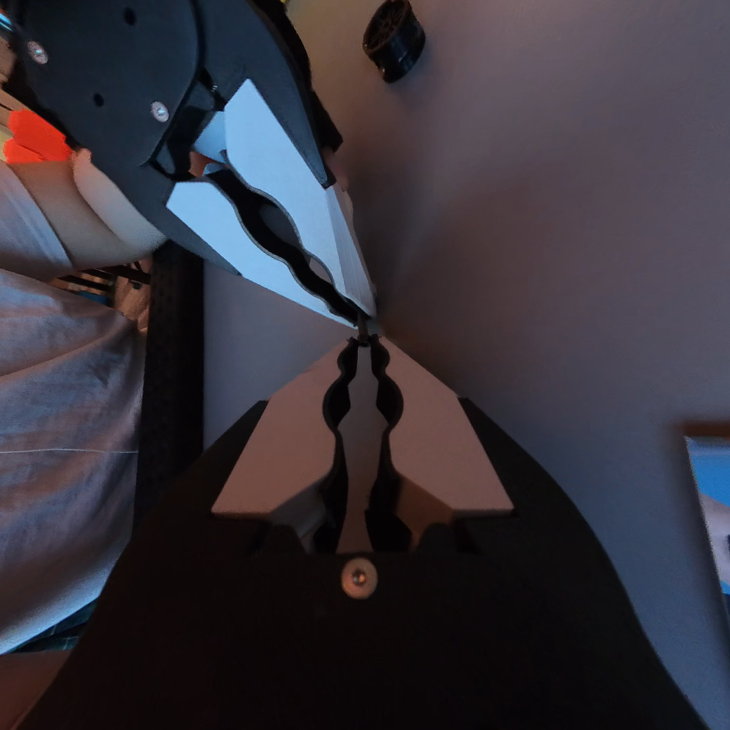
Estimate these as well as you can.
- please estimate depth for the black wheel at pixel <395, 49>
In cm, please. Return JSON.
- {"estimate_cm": 16.8}
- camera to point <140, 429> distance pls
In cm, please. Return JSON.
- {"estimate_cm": 30.4}
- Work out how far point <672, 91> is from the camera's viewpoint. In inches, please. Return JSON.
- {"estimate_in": 3.9}
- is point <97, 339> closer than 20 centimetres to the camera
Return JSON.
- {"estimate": false}
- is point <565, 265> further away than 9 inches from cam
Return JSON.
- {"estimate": false}
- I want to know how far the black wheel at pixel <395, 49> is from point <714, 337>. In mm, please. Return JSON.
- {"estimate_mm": 202}
